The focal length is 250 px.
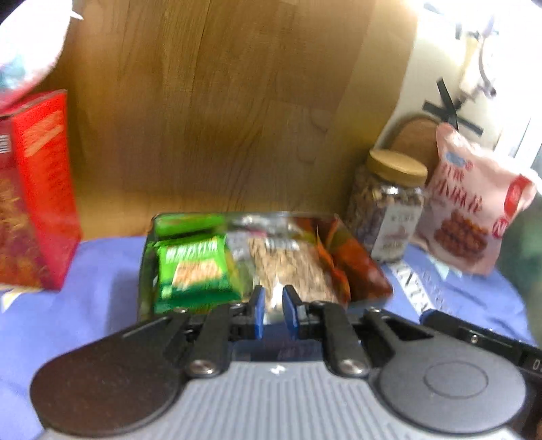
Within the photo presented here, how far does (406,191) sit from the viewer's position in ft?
0.976

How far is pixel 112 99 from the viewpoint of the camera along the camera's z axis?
0.208 metres

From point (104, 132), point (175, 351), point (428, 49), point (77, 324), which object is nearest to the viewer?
point (175, 351)

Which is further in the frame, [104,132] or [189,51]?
[104,132]

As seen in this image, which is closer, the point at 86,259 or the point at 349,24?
the point at 349,24

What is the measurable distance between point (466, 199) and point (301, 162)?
0.936 feet

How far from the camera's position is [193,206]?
1.107ft

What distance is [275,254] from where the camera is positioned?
245mm

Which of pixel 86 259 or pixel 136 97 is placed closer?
pixel 136 97

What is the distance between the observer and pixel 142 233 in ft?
1.015

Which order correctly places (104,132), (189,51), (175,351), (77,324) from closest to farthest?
(175,351)
(77,324)
(189,51)
(104,132)

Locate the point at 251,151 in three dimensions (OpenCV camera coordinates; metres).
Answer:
(-0.032, -0.102, 0.307)

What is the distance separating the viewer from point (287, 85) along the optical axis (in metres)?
0.254

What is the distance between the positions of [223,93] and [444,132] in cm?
35.5

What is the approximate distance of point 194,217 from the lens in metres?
0.238

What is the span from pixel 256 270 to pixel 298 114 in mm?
194

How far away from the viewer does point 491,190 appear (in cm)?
30.7

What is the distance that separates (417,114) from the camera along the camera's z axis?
1.078 feet

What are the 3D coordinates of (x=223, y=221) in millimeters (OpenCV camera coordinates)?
(-56, -11, 257)

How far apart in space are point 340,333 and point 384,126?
0.337 metres

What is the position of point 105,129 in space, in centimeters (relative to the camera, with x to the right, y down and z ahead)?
(-20.2, -12.2, 22.7)

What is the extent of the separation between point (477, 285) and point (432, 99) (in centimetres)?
34.1

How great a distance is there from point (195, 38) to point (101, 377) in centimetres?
28.2
